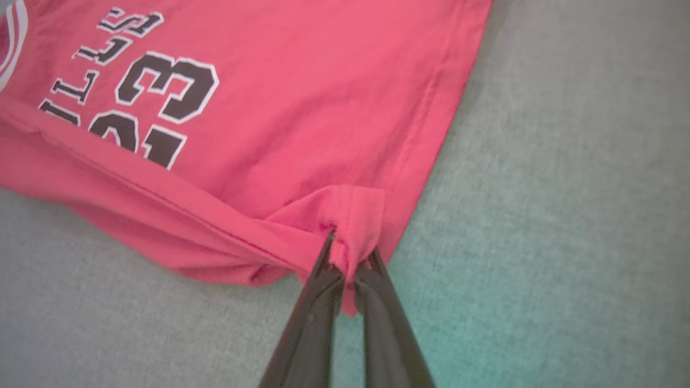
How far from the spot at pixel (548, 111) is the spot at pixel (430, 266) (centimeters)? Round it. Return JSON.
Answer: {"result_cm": 10}
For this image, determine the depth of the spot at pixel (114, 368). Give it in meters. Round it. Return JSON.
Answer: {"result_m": 0.14}
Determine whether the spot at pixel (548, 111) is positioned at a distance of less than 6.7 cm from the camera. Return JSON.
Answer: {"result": false}
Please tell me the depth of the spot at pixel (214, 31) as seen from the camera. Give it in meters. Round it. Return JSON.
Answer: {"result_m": 0.17}
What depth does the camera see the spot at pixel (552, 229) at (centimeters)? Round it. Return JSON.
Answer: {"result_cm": 11}
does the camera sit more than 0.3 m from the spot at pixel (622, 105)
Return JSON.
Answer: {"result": false}
